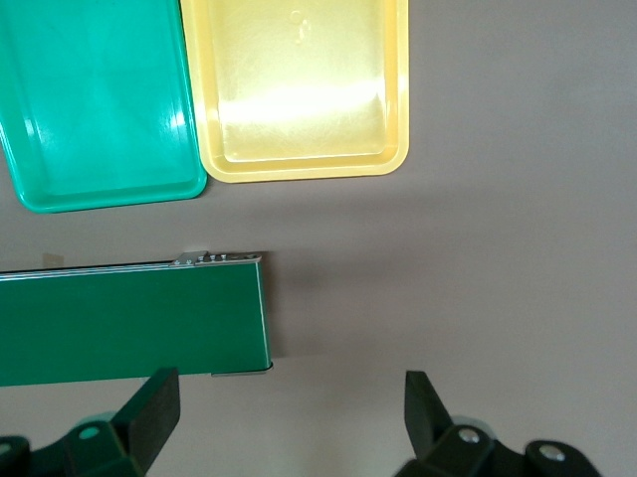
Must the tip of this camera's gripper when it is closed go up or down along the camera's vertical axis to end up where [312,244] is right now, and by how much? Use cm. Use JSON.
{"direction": "up", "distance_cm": 5.3}

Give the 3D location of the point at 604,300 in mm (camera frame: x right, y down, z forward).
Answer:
(420, 90, 565)

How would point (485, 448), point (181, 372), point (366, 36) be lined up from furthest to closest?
point (181, 372)
point (366, 36)
point (485, 448)

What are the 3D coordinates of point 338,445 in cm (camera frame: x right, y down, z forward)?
(2.9, 33.6, 62.4)

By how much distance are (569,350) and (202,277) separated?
1.814 feet

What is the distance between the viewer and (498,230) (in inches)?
21.24

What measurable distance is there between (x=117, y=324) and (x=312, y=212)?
0.963 ft

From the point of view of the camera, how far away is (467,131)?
507mm

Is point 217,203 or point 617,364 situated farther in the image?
point 617,364

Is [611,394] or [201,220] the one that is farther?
[611,394]

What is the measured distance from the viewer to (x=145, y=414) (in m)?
0.121

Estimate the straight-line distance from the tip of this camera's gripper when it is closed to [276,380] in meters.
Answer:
0.463

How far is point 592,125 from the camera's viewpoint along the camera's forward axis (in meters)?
0.506

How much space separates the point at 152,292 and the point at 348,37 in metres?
0.405

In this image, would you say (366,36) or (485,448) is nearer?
(485,448)

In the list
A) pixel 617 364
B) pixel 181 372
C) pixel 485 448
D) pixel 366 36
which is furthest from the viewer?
pixel 617 364

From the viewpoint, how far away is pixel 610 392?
0.602 m

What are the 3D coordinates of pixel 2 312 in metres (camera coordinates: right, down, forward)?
(-0.409, 0.093, 0.490)

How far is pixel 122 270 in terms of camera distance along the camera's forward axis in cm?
48.3

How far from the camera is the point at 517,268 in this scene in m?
0.553

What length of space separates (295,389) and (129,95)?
0.479 meters

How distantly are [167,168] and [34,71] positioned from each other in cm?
20.2

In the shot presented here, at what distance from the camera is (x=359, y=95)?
19.50 inches

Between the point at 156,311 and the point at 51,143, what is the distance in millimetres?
267

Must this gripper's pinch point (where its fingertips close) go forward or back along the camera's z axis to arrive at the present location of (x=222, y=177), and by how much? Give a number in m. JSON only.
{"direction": "forward", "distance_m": 0.332}

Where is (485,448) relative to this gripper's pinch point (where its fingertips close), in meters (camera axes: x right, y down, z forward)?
(0.053, -0.006, -0.065)

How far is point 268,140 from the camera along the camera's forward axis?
0.509m
